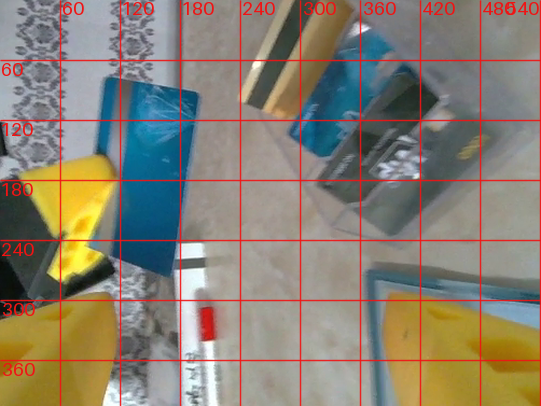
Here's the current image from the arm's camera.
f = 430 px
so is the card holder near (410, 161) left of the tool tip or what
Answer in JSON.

{"value": false}

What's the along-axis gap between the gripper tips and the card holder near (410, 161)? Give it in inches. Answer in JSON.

{"value_in": 5.0}

